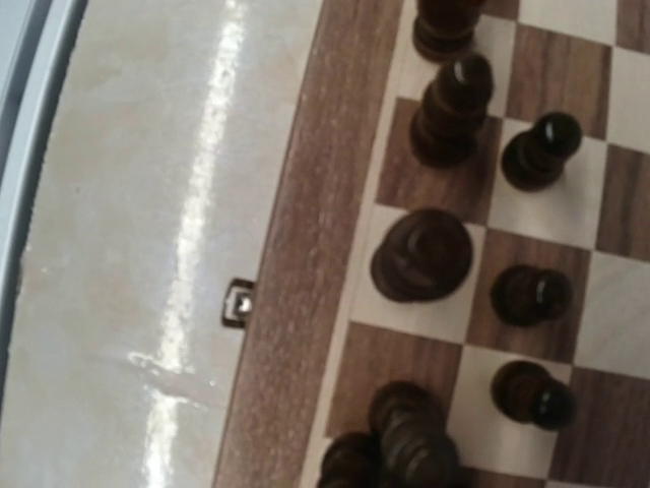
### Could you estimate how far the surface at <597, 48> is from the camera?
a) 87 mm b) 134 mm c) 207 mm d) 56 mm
b)

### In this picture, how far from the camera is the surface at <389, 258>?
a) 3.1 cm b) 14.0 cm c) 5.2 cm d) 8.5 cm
d)

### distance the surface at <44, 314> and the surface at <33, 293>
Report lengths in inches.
0.3 in

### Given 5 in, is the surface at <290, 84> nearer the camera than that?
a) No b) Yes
a)

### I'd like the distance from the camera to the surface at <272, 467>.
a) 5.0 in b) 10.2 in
a)

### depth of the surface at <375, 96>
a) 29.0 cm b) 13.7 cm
b)

